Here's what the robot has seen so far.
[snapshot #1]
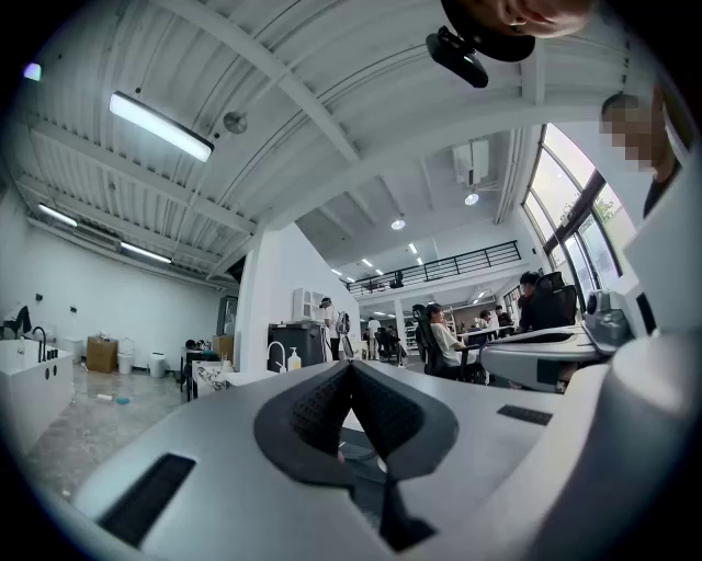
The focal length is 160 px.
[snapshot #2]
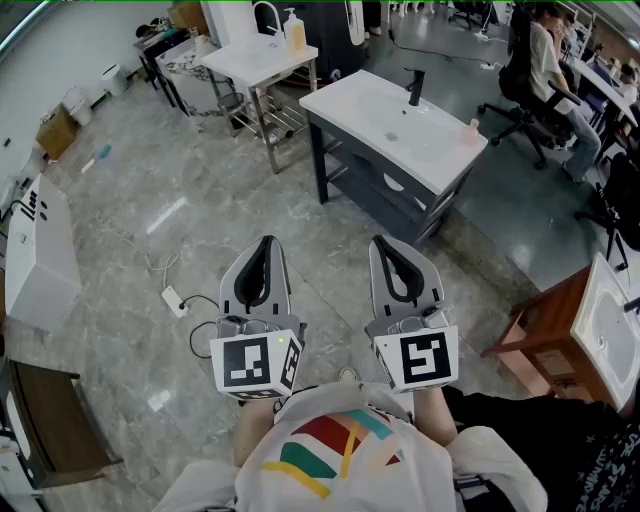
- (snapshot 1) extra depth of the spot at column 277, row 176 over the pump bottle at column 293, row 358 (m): 0.4
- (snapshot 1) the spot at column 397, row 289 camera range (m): 6.8
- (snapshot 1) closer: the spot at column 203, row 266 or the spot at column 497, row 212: spot at column 203, row 266
